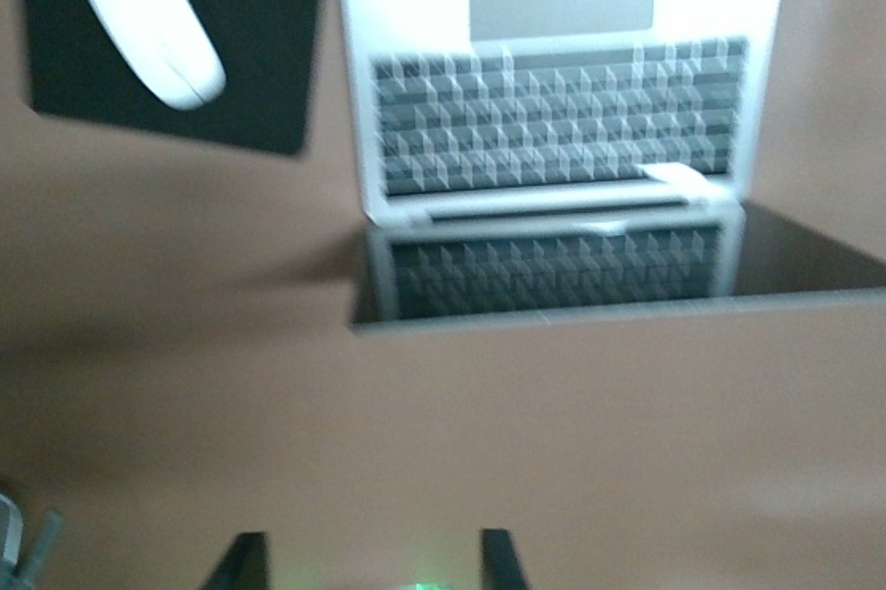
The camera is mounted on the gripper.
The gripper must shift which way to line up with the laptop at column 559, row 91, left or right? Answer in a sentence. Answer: Compared with the jaws, the laptop at column 559, row 91 is off to the right.
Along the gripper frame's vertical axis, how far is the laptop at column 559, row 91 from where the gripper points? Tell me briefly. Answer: Go 21.0 centimetres up.
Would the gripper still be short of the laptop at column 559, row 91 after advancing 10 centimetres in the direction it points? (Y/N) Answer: Y
